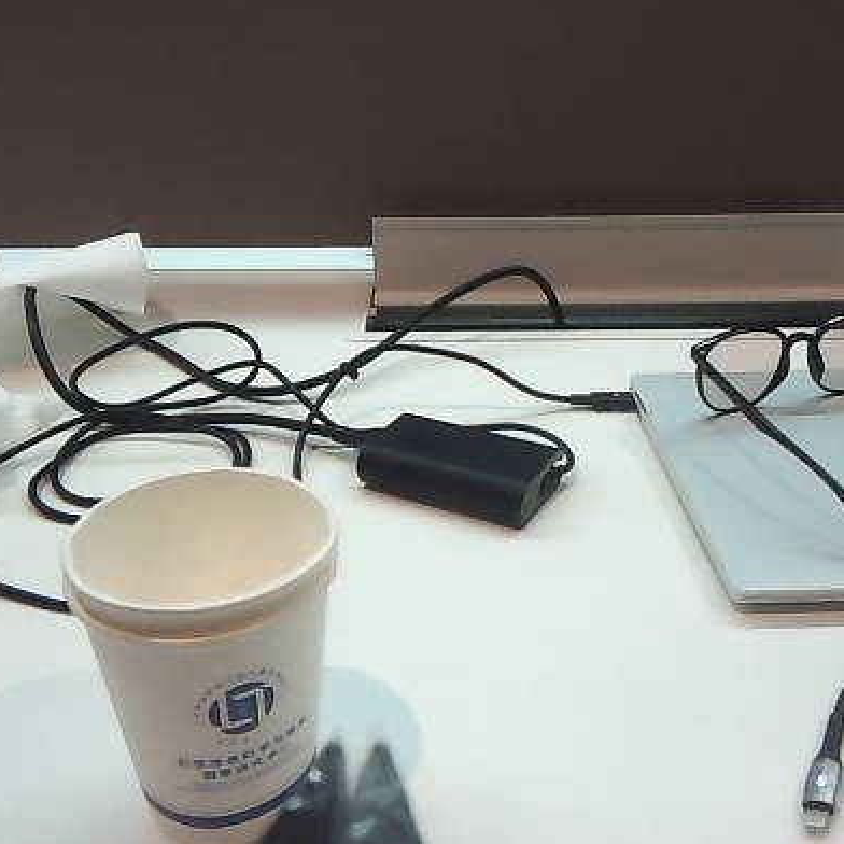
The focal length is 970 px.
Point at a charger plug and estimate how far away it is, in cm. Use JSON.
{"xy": [474, 472], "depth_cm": 45.6}
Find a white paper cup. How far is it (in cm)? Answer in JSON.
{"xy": [199, 575], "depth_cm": 30.9}
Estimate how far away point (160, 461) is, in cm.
51.0
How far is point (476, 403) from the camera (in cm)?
57.1
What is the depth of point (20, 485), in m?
0.490
